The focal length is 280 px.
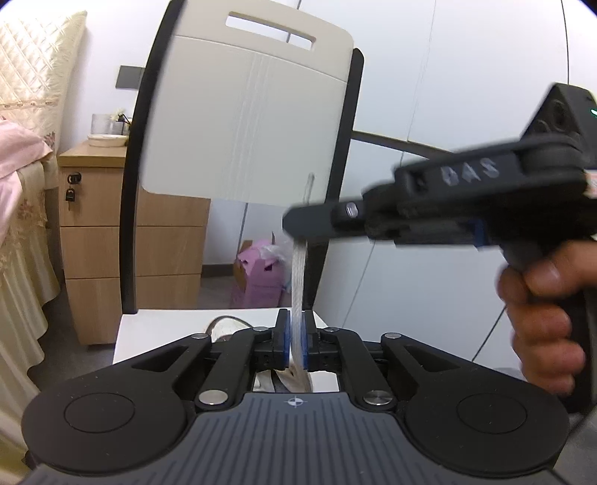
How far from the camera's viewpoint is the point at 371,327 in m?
0.683

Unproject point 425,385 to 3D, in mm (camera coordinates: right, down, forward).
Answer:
(34, 36, 62)

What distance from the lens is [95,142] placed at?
2.018 feet

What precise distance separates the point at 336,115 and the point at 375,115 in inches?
11.70

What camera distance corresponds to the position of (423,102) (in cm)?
53.4

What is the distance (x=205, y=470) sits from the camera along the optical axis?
3.7cm

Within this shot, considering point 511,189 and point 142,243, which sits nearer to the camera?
point 511,189

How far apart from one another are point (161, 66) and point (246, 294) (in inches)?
29.92

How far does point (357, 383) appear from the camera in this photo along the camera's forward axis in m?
0.066

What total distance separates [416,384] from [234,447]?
4.9 centimetres

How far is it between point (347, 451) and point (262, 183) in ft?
1.311

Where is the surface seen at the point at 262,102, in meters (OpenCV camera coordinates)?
(-0.048, -0.217, 0.371)

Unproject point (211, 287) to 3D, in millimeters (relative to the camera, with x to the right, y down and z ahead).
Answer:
(-385, 173, 1244)

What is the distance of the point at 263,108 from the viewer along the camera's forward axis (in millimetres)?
374

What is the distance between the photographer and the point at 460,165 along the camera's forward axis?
7.9cm

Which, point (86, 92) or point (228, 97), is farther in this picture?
point (86, 92)

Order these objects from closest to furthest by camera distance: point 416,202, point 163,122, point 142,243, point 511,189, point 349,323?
point 511,189
point 416,202
point 163,122
point 142,243
point 349,323

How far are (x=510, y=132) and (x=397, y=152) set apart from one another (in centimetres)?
28.3

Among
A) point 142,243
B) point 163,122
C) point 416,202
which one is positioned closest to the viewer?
point 416,202

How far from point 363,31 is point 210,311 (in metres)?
0.876

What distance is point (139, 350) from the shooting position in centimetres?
31.2

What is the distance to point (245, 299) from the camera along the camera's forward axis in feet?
3.105

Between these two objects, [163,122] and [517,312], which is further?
[163,122]
